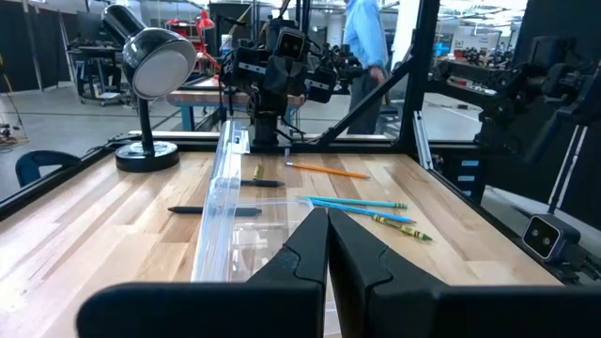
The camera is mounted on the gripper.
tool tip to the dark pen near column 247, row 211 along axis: 33.6 cm
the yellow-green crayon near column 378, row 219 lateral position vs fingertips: Right: 10.6 cm
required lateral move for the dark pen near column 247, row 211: Left
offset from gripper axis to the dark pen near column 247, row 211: Left: 9.9 cm and down: 17.0 cm
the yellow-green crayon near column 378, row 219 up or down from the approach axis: Down
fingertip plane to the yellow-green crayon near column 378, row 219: 31.9 cm
